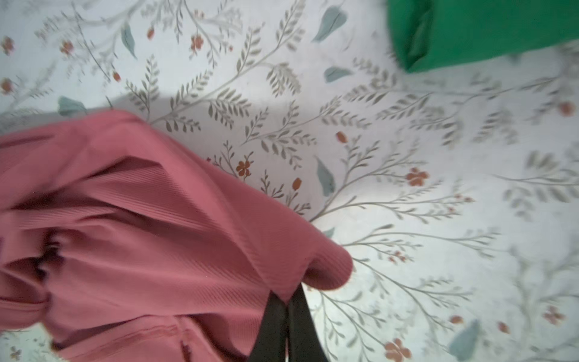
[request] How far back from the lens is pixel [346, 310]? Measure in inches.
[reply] 6in.
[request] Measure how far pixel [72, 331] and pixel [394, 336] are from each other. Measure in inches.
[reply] 11in.
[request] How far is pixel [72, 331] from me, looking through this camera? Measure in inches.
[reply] 7in.
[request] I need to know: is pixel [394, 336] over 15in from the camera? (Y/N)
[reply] N.
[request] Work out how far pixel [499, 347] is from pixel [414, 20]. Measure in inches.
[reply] 9in.
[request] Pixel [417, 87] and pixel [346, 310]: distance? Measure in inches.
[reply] 7in.
